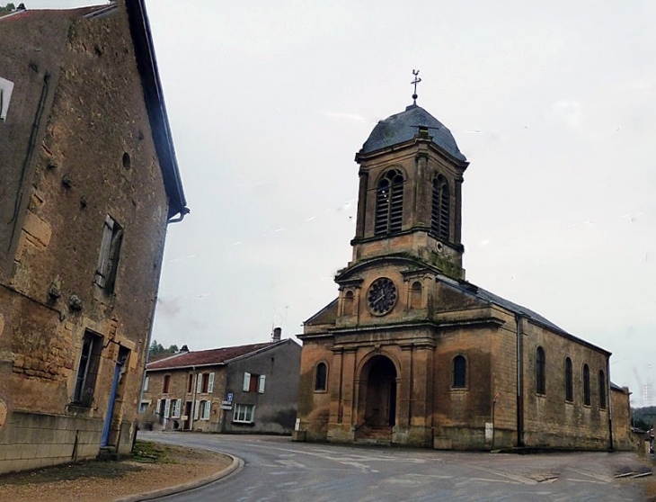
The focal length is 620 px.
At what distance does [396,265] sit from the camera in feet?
104

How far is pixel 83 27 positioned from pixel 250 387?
32.7 meters

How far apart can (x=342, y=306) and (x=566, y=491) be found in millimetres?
22077

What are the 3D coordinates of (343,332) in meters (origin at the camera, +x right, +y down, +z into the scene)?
(0.83, 4.27, 32.50)

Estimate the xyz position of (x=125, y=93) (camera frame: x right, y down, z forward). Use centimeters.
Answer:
(-448, -349, 1370)

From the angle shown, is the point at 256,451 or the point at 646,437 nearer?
the point at 646,437

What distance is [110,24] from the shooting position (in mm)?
12719

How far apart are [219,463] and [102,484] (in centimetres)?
510

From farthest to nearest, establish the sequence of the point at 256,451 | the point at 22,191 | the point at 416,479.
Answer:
1. the point at 256,451
2. the point at 416,479
3. the point at 22,191

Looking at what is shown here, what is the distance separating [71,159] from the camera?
36.9ft

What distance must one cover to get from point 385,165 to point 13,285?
88.9 feet

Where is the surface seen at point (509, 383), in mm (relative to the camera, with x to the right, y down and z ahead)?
(8299, 6045, 28234)

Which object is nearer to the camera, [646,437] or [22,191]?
[22,191]

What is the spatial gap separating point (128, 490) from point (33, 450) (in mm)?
2232

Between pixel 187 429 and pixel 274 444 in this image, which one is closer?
pixel 274 444

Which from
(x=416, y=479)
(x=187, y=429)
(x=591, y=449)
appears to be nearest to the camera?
(x=416, y=479)

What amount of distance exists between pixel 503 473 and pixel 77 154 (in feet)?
39.1

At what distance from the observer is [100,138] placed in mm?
12469

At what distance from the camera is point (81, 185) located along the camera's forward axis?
11703 mm

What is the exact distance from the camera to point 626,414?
1642 inches

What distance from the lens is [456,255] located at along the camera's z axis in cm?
3431

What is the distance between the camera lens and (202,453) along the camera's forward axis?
17.7 meters

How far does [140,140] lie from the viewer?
1483 centimetres
